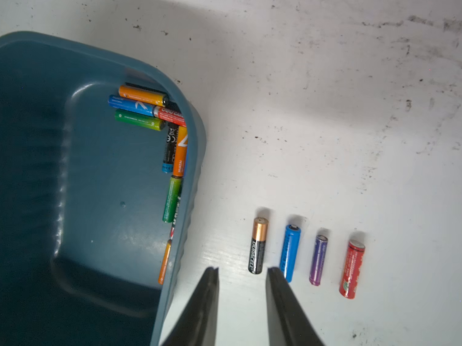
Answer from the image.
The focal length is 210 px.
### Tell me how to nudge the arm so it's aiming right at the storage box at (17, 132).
170 mm left, then 37 mm up

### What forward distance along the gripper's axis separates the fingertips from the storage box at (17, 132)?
86 mm

